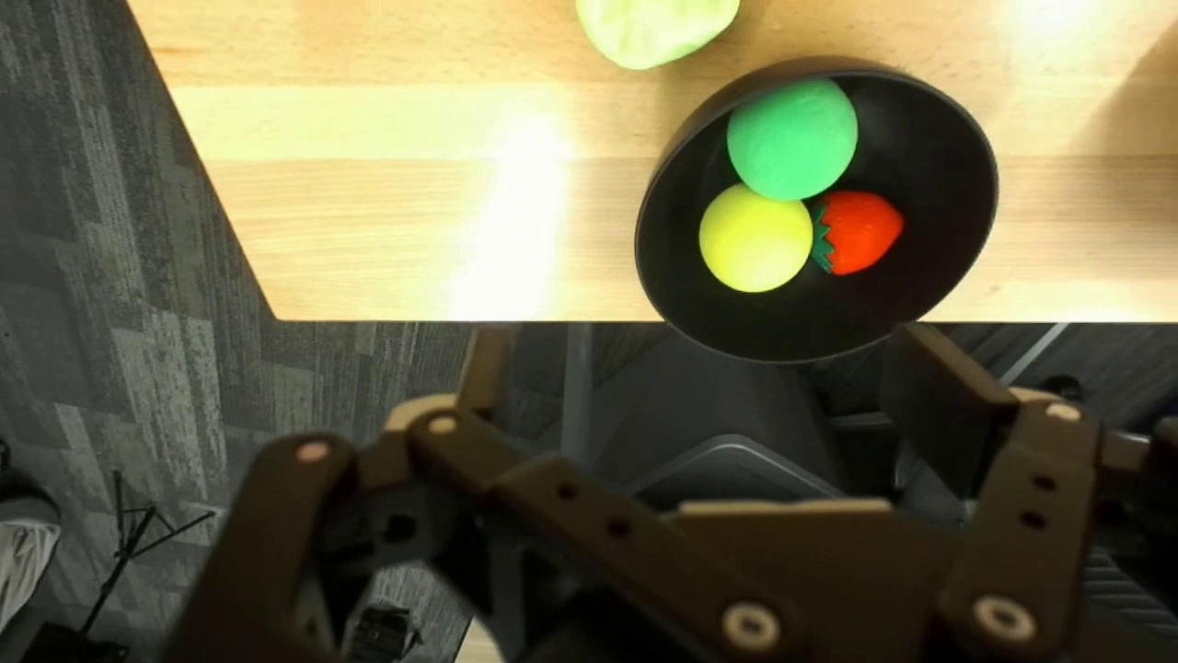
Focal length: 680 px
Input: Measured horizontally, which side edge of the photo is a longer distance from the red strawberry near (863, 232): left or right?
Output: left
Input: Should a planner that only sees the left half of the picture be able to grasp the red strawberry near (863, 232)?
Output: no
